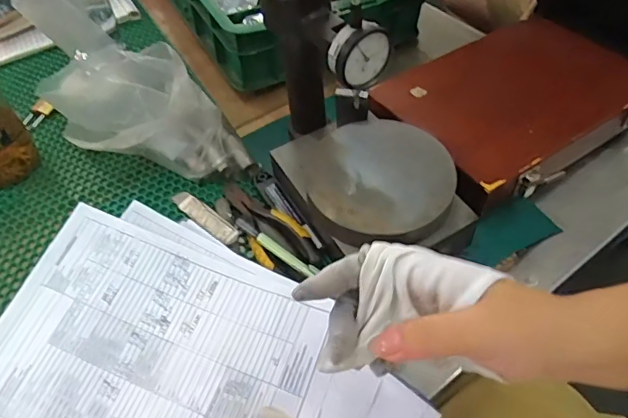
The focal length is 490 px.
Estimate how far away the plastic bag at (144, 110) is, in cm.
54.2
